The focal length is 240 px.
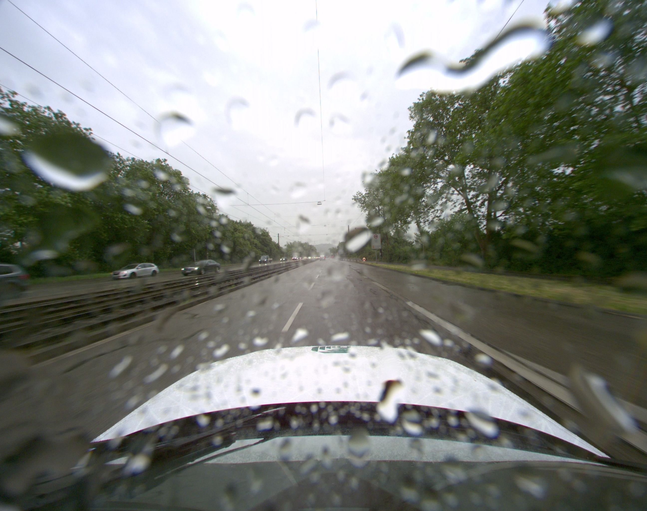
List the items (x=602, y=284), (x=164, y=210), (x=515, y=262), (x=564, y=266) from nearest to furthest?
(x=602, y=284), (x=564, y=266), (x=515, y=262), (x=164, y=210)

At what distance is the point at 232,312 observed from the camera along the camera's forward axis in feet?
22.2

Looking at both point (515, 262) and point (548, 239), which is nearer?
point (548, 239)

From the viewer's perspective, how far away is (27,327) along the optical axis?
551 cm

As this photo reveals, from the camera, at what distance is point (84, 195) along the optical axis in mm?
23657

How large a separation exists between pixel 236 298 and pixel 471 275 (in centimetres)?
1385

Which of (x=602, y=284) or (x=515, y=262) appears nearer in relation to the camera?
(x=602, y=284)

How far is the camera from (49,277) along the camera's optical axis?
13124mm

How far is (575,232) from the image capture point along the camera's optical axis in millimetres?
15271

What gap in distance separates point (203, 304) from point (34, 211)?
24051 millimetres

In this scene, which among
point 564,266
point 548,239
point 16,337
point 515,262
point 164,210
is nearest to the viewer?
point 16,337

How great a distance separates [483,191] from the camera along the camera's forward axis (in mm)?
19839

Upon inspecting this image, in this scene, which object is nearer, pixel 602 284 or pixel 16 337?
pixel 16 337

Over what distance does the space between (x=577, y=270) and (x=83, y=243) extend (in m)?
43.3

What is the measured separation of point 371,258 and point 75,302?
2054 inches

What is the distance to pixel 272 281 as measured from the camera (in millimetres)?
14771

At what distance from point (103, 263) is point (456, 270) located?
138 feet

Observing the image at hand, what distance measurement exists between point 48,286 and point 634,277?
30.1 meters

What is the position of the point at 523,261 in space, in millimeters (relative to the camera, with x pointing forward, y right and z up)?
(18238, 14740, -524)

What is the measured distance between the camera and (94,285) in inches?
714

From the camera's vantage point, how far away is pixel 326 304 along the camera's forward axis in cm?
763

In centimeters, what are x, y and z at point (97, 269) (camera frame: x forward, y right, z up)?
(3096, -2945, -194)

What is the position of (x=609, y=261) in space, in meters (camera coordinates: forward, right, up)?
(13.15, 15.27, -0.41)
